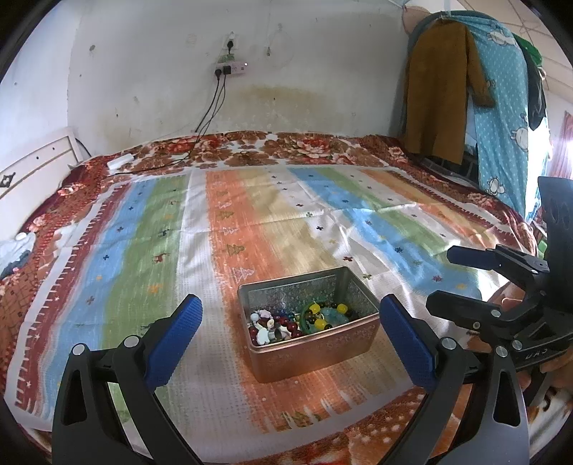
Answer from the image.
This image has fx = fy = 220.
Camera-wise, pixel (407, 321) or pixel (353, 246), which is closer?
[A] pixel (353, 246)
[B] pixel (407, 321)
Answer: B
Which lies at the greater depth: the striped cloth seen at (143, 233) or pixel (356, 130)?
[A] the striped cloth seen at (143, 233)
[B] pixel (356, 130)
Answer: B
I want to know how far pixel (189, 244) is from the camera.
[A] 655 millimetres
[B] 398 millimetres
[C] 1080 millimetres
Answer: B
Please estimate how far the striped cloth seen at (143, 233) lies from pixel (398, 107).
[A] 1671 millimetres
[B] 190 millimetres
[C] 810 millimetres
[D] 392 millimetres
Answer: A
